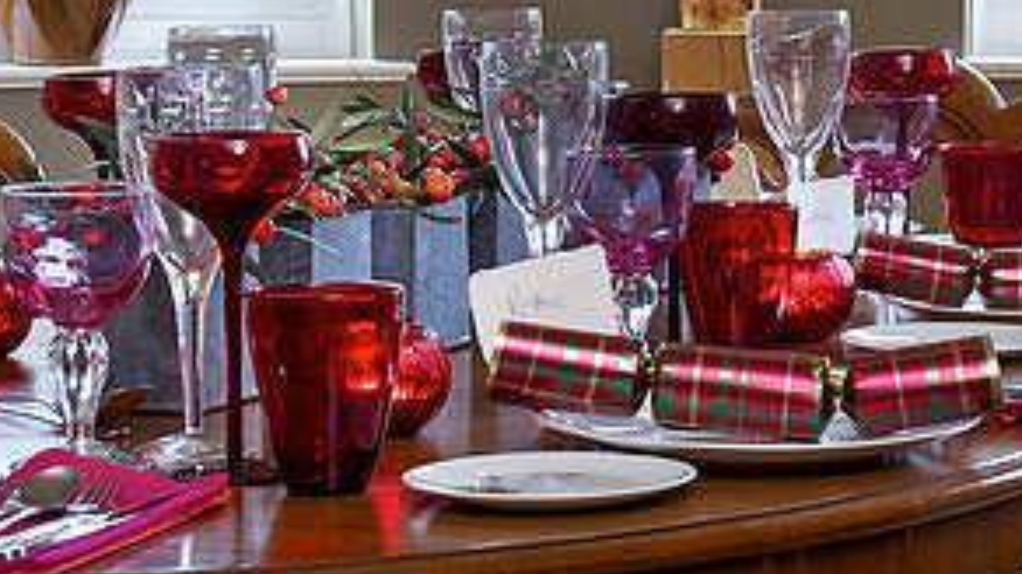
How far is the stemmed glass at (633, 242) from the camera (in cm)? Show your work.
Opposite edges: (682, 147), (621, 330)
Actual size ≈ 14.4 cm
Size in the image = √((682 − 621)² + (330 − 147)²) = 193 px
Focal length ≈ 2980 px
Depth = focal length × actual size / size in the image = 2980 × 14.4 / 193 = 222.3 cm
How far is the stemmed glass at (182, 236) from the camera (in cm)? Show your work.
Opposite edges: (190, 64), (190, 471)
Actual size ≈ 30.0 cm
Size in the image = 471 − 64 = 407 px
Depth = focal length × actual size / size in the image = 2980 × 30.0 / 407 = 219.7 cm
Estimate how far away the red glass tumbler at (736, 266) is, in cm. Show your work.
Opposite edges: (736, 203), (736, 348)
Actual size ≈ 9.9 cm
Size in the image = 348 − 203 = 145 px
Depth = focal length × actual size / size in the image = 2980 × 9.9 / 145 = 203.5 cm
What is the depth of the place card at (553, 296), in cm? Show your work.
Opposite edges: (471, 319), (613, 288)
Actual size ≈ 10.3 cm
Size in the image = √((613 − 471)² + (319 − 288)²) = 145 px
Depth = focal length × actual size / size in the image = 2980 × 10.3 / 145 = 211.7 cm
